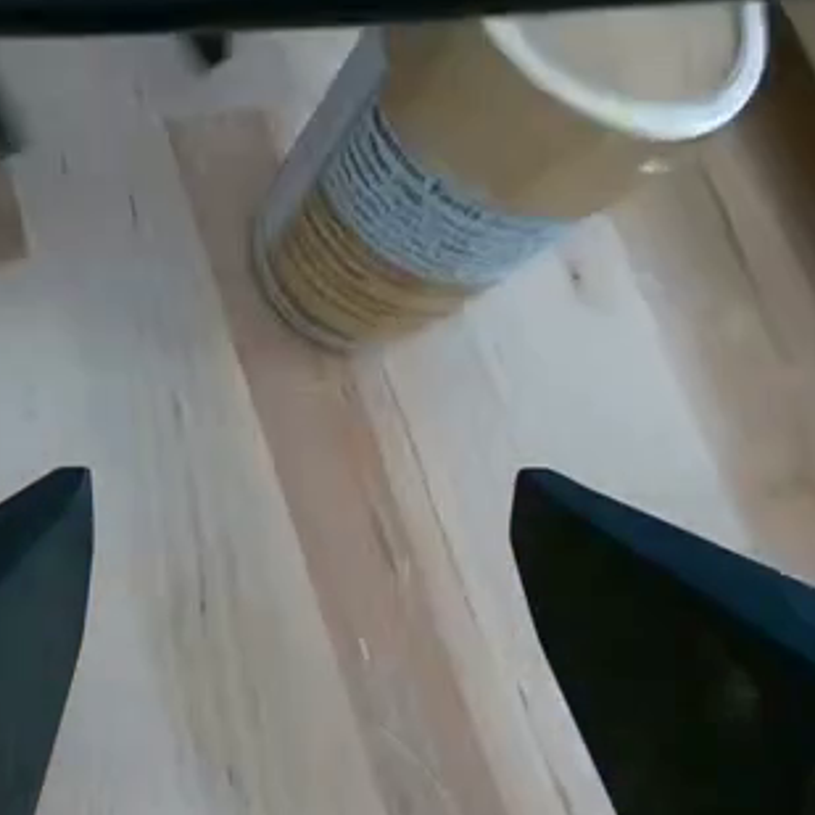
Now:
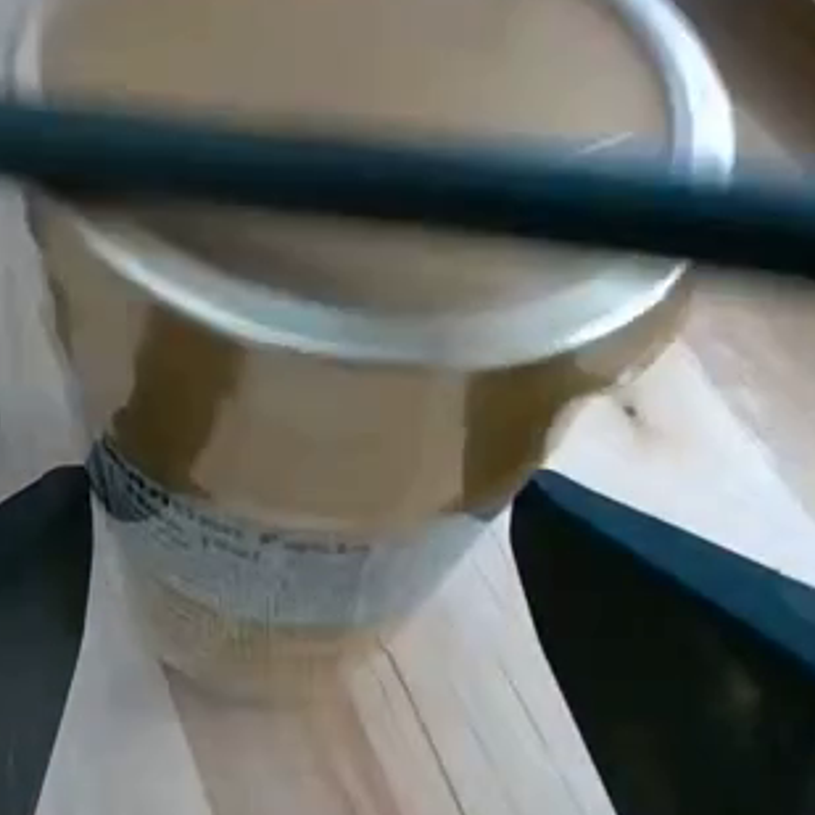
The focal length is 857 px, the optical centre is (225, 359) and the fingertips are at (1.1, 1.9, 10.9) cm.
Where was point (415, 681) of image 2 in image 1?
[412, 418]
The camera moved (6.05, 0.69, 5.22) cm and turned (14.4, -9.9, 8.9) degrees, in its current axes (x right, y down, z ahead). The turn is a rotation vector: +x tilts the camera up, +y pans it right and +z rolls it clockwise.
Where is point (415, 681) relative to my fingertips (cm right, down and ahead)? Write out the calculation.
In image 1: (412, 418)
Lens distortion: small
Without the rotation = (412, 418) rotated by (-14.4, 9.9, -8.9) degrees = (614, 607)
Disparity in x = 614 - 415 = 199 px
Pixels from centre = 614 - 225 = 389 px
Depth = (focal length · move right - pixels from centre · move ahead) / disparity = (857 · 6.05 - 389 · 5.22) / 199 = (5184.85 - 2030.58) / 199 = 3154.27 / 199 = 15.9 cm
Right of the camera = (x - centre x) · depth / focal length = (415 - 225) · 15.9 / 857 = 3.5 cm
Down from the camera = (y - centre y) · depth / focal length = (681 - 359) · 15.9 / 857 = 6.0 cm
From the fingertips = (right, down, depth) - fingertips = (3.5, 6.0, 15.9) - (1.1, 1.9, 10.9) = (2.4, 4.1, 5.0) cm
Between the fingers? no
